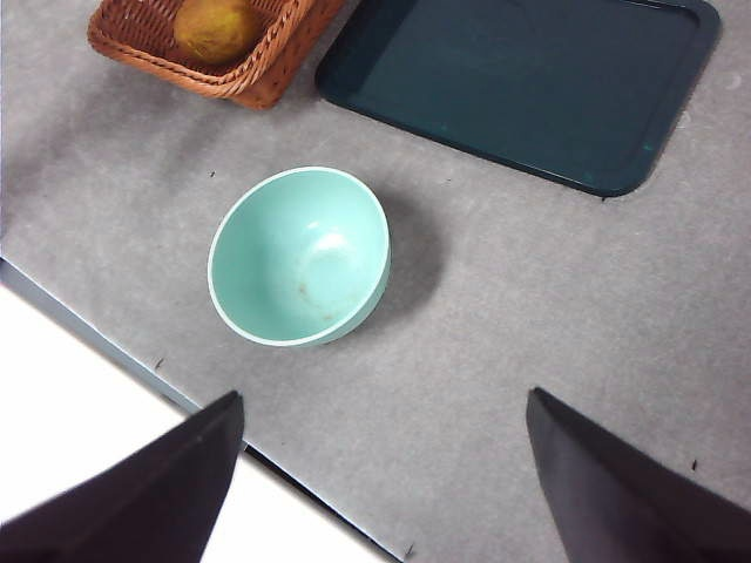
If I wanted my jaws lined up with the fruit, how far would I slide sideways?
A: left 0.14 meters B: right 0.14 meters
A
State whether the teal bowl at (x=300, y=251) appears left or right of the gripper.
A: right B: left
B
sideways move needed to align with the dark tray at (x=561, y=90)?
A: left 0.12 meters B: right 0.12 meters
B
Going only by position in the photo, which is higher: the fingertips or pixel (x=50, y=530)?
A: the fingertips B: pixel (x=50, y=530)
A
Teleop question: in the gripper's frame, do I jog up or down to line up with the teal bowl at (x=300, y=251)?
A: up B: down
B
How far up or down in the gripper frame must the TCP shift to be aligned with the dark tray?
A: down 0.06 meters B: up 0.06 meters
B
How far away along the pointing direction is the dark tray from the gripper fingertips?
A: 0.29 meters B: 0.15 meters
A
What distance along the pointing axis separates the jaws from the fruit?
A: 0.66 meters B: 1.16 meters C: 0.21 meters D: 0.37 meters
D
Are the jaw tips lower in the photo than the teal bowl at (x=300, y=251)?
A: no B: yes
B
